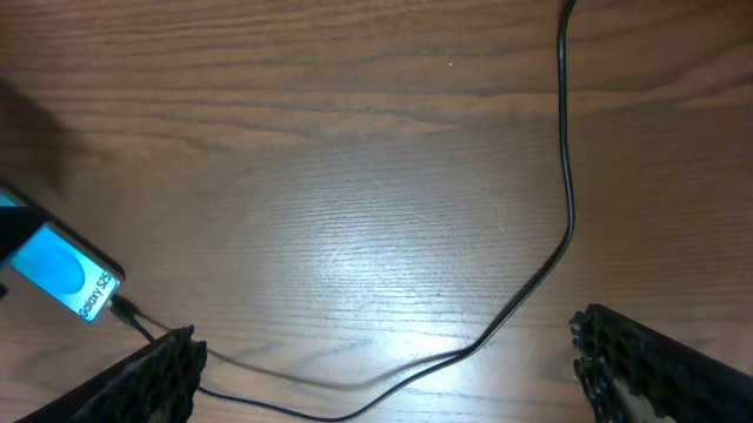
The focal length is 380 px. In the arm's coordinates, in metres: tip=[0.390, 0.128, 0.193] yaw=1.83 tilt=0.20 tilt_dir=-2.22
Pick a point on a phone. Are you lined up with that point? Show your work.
Phone: pixel (55, 259)
Where the gripper would land: (408, 186)
Offset right in the image ≈ -0.312 m
Offset up in the image ≈ -0.075 m
Image right, in the arm's axes = (cos(yaw), sin(yaw)) = (cos(1.83), sin(1.83)) = (-0.256, 0.967)
Image up, in the arm's axes = (-sin(yaw), cos(yaw)) = (-0.967, -0.256)
Move = offset right × image right + offset up × image up = -0.312 × (-0.256, 0.967) + (-0.075) × (-0.967, -0.256) = (0.152, -0.283) m
New position = tip + move = (0.390, 0.128) + (0.152, -0.283) = (0.542, -0.155) m
Distance to move = √(0.152² + (-0.283)²) = 0.321 m
Lined up (within 0.02 m)? 0.321 ≥ 0.02, so no
